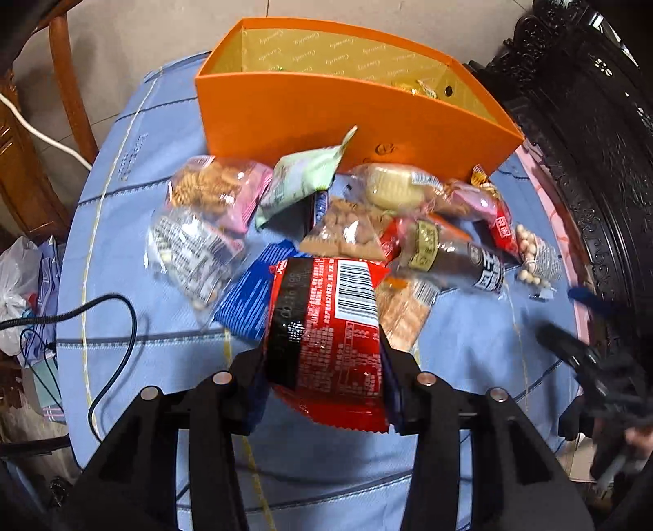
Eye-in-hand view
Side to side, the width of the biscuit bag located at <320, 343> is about 0.046 m.
